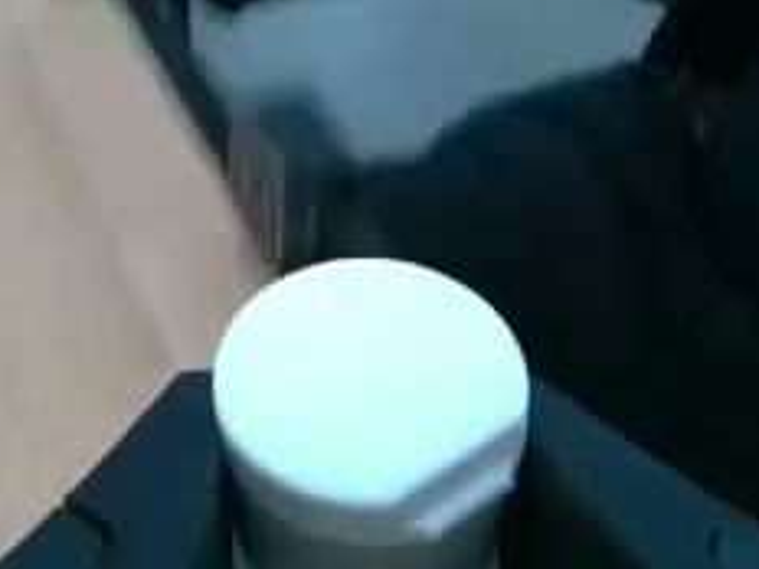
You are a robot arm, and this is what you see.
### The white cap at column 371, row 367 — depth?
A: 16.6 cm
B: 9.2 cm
B

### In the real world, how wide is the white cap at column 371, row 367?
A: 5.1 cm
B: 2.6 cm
B

